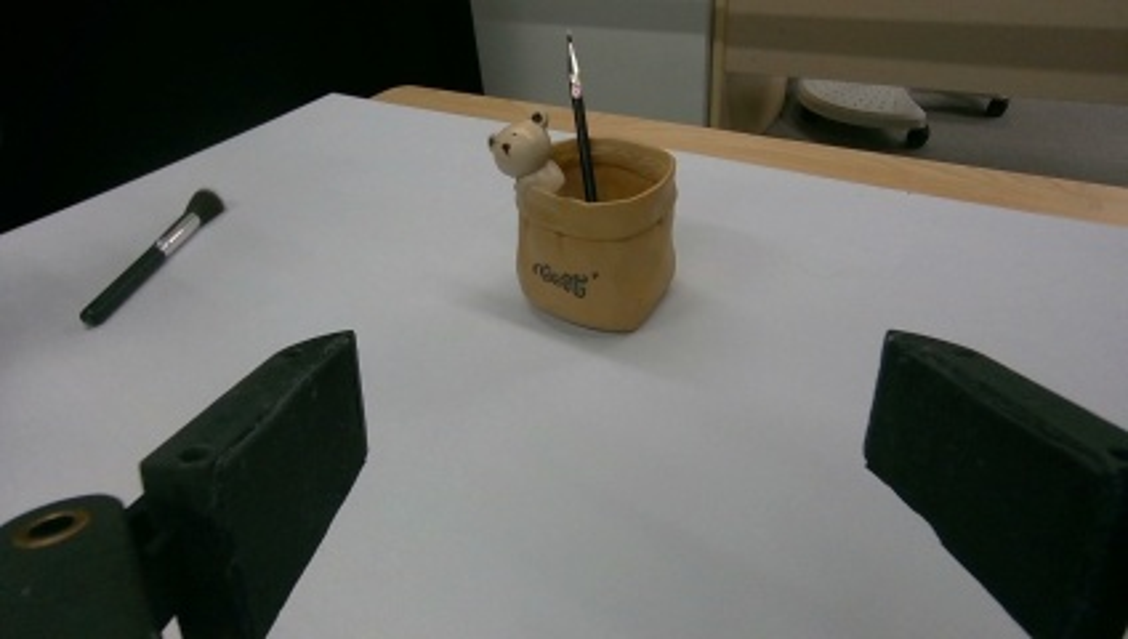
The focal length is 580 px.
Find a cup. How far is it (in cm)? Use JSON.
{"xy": [594, 246], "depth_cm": 26.5}
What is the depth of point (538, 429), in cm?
25.6
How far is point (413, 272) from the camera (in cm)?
36.4
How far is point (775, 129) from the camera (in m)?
1.865
